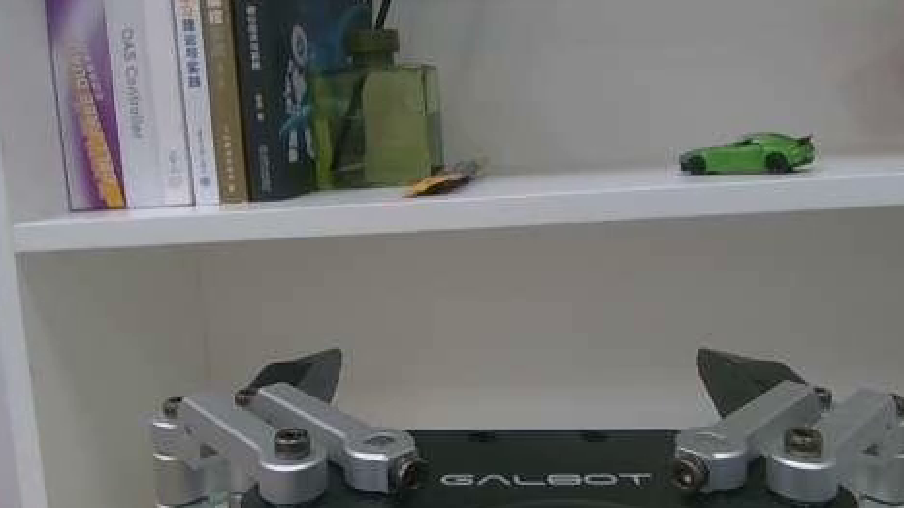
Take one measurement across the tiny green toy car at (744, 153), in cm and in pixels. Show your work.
Actual size ≈ 7.7 cm
Edges: (685, 153), (813, 153)
Size in the image = 813 - 685 = 128 px
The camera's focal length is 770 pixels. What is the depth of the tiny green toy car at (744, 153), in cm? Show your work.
Depth = focal length × actual size / size in the image = 770 × 7.7 / 128 = 46.3 cm
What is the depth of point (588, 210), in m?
0.443
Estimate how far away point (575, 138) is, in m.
0.677
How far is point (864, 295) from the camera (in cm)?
66.6
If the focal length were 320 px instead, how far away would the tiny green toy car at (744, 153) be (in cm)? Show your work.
Depth = focal length × actual size / size in the image = 320 × 7.7 / 128 = 19.2 cm
